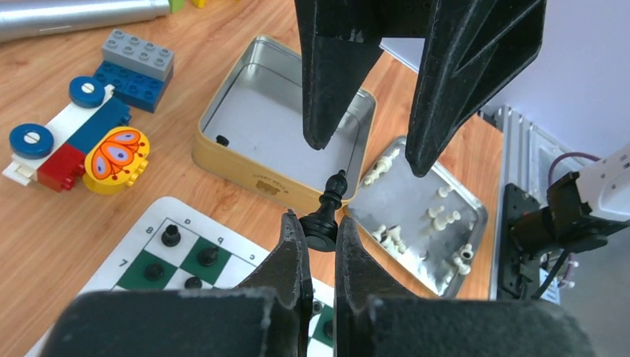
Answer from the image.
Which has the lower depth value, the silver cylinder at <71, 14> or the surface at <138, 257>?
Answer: surface at <138, 257>
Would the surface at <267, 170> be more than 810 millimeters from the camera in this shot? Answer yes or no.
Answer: No
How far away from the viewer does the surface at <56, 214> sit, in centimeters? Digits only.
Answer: 31.5
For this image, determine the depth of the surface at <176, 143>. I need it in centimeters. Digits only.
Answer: 39.0
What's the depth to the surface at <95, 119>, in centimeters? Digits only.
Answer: 32.4
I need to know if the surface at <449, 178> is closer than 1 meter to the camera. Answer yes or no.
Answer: Yes
